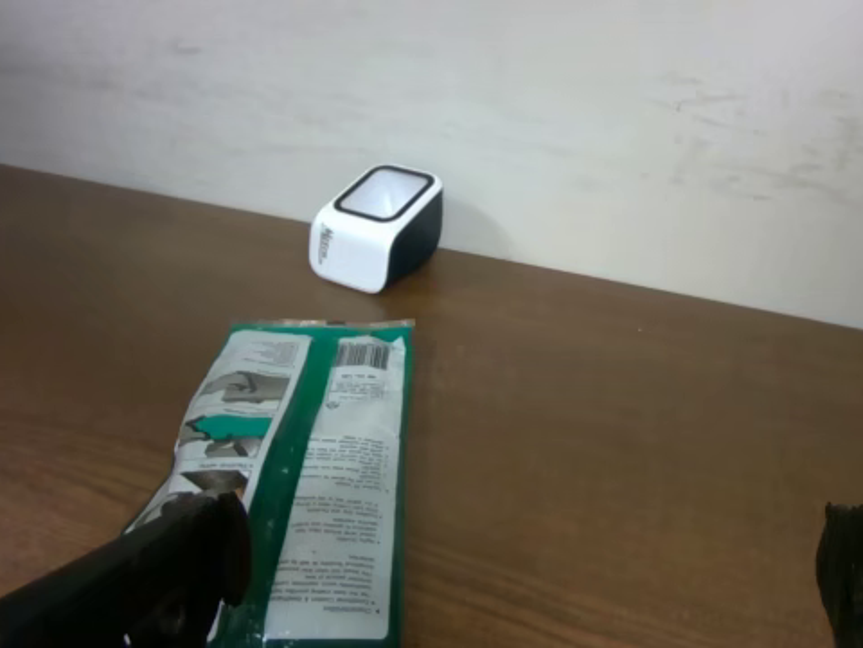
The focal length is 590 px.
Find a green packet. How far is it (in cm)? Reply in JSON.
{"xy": [293, 431], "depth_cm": 33.6}
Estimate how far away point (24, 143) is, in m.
0.74
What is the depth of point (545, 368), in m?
0.46
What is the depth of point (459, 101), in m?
0.58
